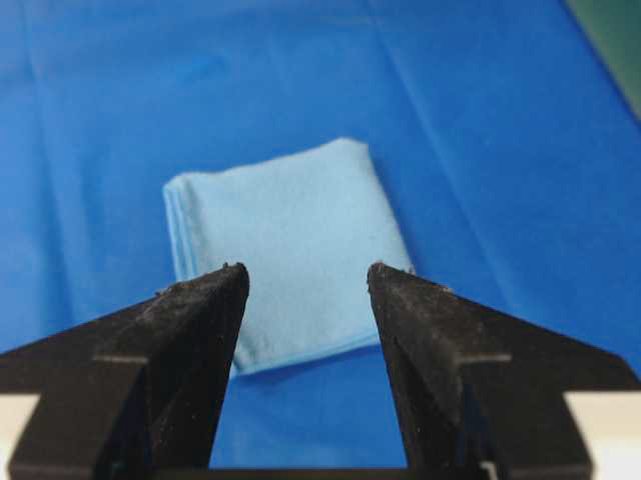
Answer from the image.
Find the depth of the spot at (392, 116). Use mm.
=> Maybe 496 mm.
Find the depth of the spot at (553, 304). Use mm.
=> Maybe 417 mm.
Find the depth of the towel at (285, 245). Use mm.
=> Maybe 429 mm.
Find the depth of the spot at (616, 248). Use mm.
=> Maybe 439 mm.
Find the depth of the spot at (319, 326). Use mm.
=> Maybe 403 mm.
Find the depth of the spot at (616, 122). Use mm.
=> Maybe 498 mm.
